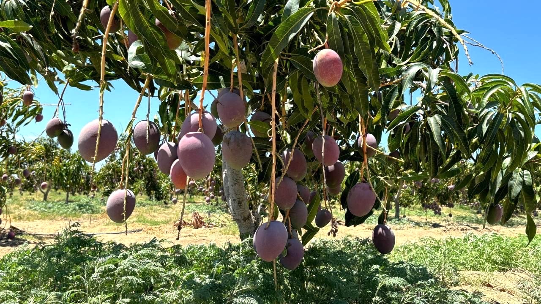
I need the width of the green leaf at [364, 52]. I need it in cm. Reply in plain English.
The width across the green leaf at [364, 52] works out to 4.8 centimetres.

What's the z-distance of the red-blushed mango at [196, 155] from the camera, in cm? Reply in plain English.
From the lens, the red-blushed mango at [196, 155] is about 108.5 centimetres away.

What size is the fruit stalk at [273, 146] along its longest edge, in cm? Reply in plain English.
The object referred to as the fruit stalk at [273, 146] is roughly 53.8 centimetres long.

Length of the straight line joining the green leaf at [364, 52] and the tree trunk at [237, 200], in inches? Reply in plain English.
The estimated distance from the tree trunk at [237, 200] to the green leaf at [364, 52] is 59.7 inches.

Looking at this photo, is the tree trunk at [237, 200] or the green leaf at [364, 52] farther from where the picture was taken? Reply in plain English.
For the tree trunk at [237, 200] versus the green leaf at [364, 52], the deeper object is the tree trunk.

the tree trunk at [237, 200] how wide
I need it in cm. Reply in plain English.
The tree trunk at [237, 200] is approximately 10.6 centimetres in width.

